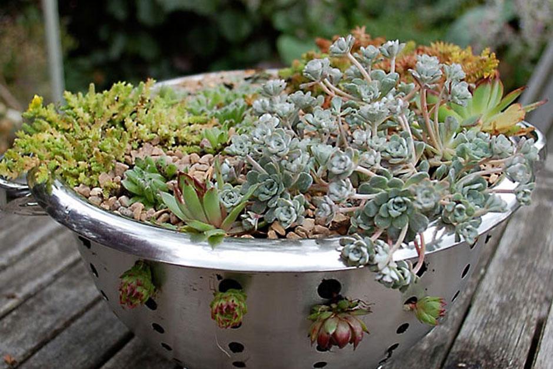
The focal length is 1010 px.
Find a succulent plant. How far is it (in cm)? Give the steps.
Position in the image: (490, 108)
Opposite edges: (440, 107), (544, 102)
Size in pixels = √((544 - 440)² + (107 - 102)²) = 104 px
Actual size ≈ 6.4 cm
Distance from the camera = focal length × actual size / size in pixels = 1010 × 6.4 / 104 = 62.2 cm
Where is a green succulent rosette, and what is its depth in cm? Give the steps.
Position in the image: (136, 285)
Opposite edges: (127, 307), (145, 262)
Size in pixels = √((145 - 127)² + (307 - 262)²) = 48 px
Actual size ≈ 2.6 cm
Distance from the camera = focal length × actual size / size in pixels = 1010 × 2.6 / 48 = 54.7 cm
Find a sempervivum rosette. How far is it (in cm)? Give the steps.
Position in the image: (337, 323)
Opposite edges: (309, 332), (370, 312)
Size in pixels = √((370 - 309)² + (332 - 312)²) = 64 px
Actual size ≈ 3.4 cm
Distance from the camera = focal length × actual size / size in pixels = 1010 × 3.4 / 64 = 53.7 cm
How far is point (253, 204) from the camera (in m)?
0.57
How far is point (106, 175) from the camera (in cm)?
61.3
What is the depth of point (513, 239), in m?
0.83
